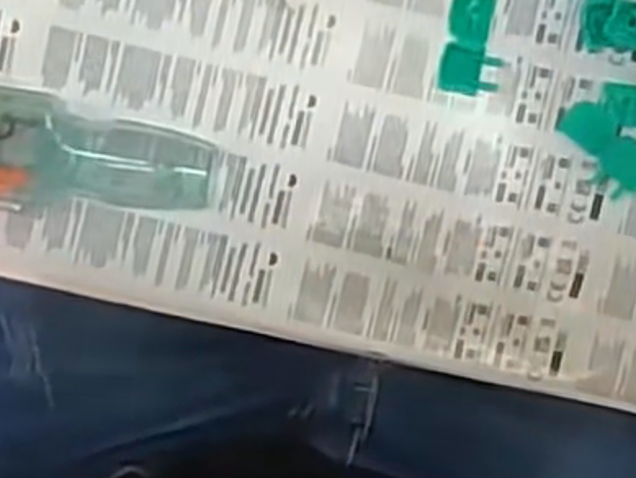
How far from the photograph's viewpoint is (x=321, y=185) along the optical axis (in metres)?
0.45

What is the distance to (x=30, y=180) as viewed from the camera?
17.26 inches

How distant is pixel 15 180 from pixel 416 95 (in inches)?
6.77

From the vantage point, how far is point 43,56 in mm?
450

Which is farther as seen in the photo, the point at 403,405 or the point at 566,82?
the point at 403,405

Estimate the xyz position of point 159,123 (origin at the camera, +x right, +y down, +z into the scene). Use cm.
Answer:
(-6.8, -4.9, 45.0)

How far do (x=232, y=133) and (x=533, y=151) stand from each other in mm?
130

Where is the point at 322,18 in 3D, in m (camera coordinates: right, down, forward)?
(0.002, -0.094, 0.444)

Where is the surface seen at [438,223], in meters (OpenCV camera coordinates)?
(0.052, -0.007, 0.448)

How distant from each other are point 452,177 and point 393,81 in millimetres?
49

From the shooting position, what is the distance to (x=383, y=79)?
1.460ft

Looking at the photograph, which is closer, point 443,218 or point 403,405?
point 443,218

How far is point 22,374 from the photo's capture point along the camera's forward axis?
21.82 inches

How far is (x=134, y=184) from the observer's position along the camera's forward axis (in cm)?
44.8

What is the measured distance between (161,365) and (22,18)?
192mm

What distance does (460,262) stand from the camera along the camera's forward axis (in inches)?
17.66

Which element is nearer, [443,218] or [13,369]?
[443,218]

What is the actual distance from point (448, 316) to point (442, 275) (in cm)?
1.8

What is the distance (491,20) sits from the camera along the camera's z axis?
17.18 inches

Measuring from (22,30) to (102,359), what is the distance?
0.593ft

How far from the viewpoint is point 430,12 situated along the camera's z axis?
44.0 centimetres
